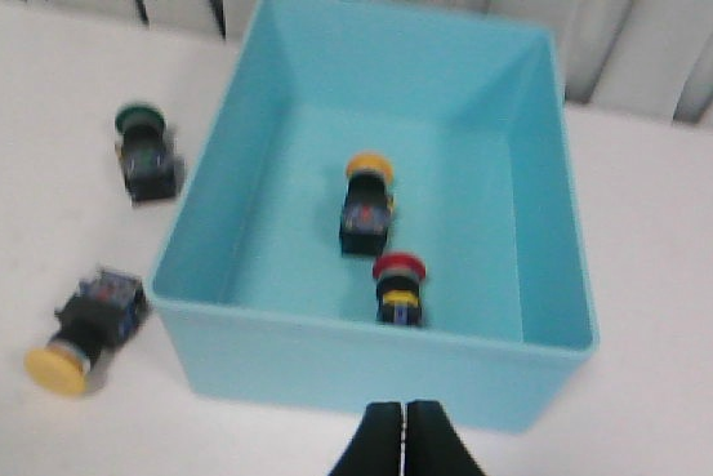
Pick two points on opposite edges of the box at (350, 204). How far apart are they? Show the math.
Actual size ≈ 23.3 cm
Endpoints: (187, 186), (577, 231)
Size in the image = sqrt((577 - 187)^2 + (231 - 186)^2) = 393 px
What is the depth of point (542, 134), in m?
0.49
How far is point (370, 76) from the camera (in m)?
0.55
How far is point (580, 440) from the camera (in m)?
0.41
